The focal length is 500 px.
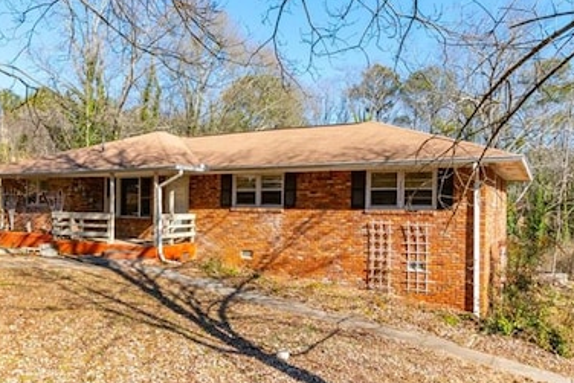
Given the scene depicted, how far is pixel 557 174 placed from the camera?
21841 millimetres

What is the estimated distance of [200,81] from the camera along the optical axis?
17.0 feet

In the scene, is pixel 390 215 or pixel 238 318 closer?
pixel 238 318

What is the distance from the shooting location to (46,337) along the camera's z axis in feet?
20.7

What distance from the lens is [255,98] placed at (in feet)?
83.4

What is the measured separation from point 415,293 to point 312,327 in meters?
3.48

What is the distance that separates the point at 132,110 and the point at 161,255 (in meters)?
12.8

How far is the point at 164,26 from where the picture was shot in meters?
4.74

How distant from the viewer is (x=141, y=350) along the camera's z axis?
6.46m

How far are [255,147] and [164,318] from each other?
7.21 m

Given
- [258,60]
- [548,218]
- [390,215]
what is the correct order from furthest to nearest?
[548,218] → [390,215] → [258,60]

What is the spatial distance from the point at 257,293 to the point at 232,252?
2.65 metres

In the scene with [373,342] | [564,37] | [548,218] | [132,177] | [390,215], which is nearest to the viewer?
[564,37]

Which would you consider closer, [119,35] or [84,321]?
[119,35]

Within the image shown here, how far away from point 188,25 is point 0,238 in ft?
45.3

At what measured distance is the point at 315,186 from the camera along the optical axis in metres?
12.3

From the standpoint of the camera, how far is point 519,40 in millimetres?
3096

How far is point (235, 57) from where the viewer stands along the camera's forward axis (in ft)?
16.0

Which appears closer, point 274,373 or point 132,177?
point 274,373

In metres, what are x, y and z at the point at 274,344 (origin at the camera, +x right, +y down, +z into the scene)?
(-0.21, 2.23, 7.57)

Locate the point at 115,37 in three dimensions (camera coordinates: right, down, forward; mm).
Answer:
(-1806, -1617, 5065)

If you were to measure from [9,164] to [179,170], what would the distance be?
9056 mm

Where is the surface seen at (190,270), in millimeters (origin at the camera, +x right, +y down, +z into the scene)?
(-2436, 1952, 12520)
